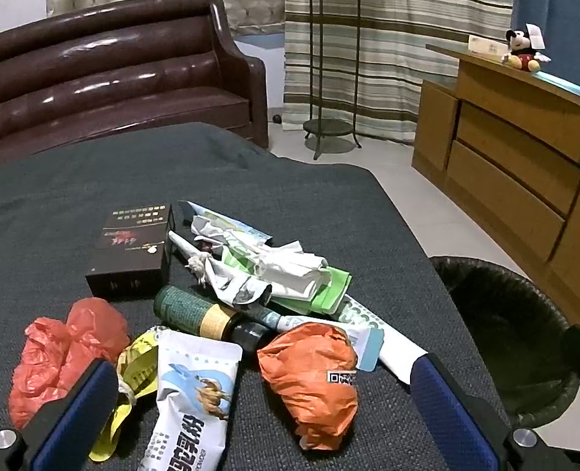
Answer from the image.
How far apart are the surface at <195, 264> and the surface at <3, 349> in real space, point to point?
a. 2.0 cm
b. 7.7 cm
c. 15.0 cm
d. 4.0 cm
c
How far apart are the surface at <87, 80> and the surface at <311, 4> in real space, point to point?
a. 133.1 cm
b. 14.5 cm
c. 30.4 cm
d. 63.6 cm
a
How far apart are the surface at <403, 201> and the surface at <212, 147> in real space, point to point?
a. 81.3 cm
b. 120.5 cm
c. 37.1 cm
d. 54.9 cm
b
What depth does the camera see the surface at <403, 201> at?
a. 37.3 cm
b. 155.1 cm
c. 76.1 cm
b
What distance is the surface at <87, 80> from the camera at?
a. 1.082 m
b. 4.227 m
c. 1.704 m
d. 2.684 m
c
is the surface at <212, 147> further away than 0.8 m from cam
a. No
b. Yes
a
